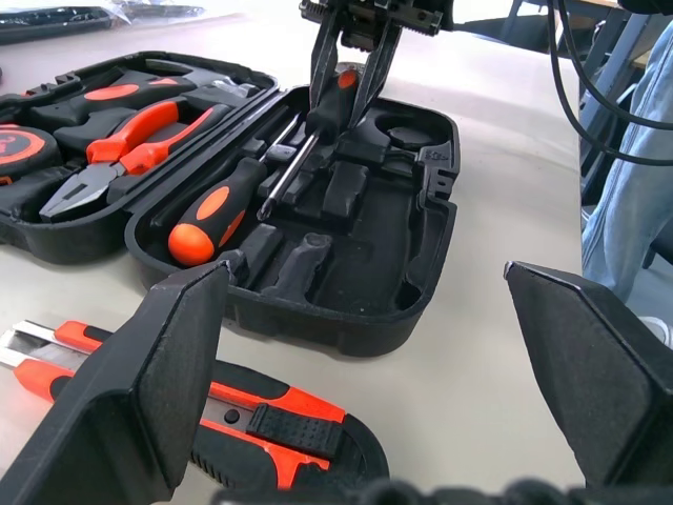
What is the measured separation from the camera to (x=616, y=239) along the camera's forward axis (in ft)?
3.079

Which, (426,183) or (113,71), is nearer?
(426,183)

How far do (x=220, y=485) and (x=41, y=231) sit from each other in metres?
0.132

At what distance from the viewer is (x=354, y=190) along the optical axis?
0.233 metres

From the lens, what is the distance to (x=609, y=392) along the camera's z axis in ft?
0.215

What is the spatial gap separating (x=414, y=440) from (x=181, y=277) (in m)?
0.110

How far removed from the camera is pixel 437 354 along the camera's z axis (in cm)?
18.2

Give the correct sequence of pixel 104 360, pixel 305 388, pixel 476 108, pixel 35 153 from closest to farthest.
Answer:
pixel 104 360 < pixel 305 388 < pixel 35 153 < pixel 476 108

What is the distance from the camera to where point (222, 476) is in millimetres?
128

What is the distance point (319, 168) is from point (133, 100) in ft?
0.483

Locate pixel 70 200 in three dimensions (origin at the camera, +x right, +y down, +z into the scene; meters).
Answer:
(-0.129, -0.027, 0.200)

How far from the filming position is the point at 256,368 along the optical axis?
0.542ft

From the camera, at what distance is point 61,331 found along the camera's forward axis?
16.1 cm

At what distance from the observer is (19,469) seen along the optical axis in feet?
0.165

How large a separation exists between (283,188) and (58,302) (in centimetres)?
12.1

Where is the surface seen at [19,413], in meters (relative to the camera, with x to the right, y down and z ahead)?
(-0.108, 0.054, 0.140)

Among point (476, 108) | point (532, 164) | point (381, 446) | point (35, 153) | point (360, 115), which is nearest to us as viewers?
point (381, 446)

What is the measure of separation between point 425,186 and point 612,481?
0.196 m

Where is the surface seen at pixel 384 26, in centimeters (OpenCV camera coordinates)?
(3.1, -14.7, 26.6)

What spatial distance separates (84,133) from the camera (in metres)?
0.247

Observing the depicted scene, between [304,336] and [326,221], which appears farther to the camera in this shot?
[326,221]

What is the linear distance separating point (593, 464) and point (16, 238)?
22.6 centimetres

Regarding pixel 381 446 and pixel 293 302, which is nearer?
pixel 381 446
